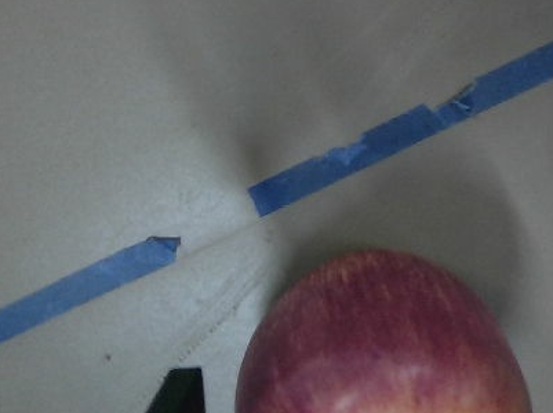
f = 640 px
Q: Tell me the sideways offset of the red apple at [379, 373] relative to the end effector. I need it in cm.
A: left by 0.5
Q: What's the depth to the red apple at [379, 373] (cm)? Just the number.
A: 14.0
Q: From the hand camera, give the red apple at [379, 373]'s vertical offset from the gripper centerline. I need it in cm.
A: up by 1.0
